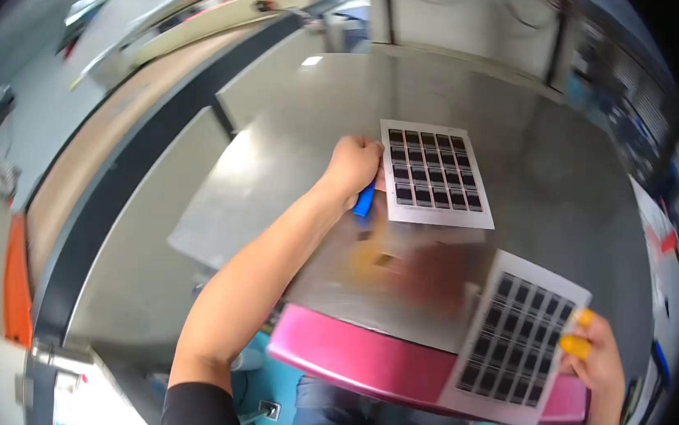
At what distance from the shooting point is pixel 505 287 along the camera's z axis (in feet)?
0.740

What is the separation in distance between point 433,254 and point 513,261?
0.346 feet

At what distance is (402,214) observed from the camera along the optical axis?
0.971ft

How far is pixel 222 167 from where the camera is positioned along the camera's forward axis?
1.440 feet

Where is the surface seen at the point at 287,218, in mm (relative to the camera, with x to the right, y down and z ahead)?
(-54, 6, 258)

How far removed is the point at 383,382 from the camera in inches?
9.16

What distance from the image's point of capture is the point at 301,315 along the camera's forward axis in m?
0.276

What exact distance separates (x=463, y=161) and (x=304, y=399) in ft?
1.930

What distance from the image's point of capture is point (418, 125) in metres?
0.378

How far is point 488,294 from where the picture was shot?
0.230m

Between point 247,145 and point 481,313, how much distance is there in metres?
0.507

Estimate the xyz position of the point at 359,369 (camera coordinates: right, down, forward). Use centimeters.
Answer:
(2.7, 17.4, 24.2)

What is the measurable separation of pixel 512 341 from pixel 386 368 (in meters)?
0.153

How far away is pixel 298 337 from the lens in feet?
0.864

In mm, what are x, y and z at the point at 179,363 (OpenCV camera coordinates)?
(-161, 152, 184)

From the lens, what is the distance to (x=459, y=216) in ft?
0.987
